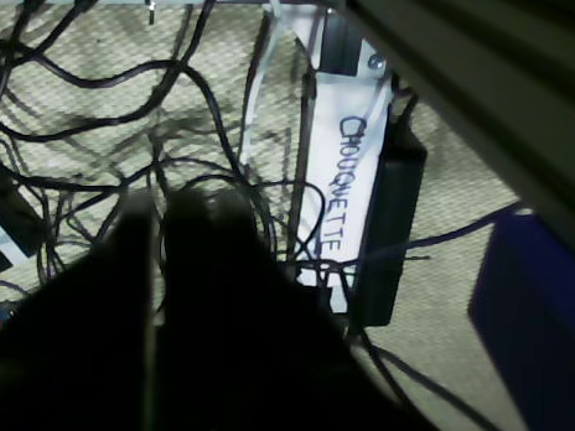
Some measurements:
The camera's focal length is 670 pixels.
* **estimated depth of pixel (x=389, y=321) (cm):** 83.1
* **pixel (x=11, y=121) depth estimate (cm):** 67.5
* **camera depth of pixel (x=76, y=63) (cm):** 65.7
* **viewer distance to pixel (x=395, y=128) (cm):** 68.0
* **d(pixel (x=76, y=63), pixel (x=395, y=128)) (cm):** 31.8
* **lens-to-pixel (x=284, y=9) distance (cm):** 60.9
* **pixel (x=315, y=128) depth from viewpoint (cm):** 66.6
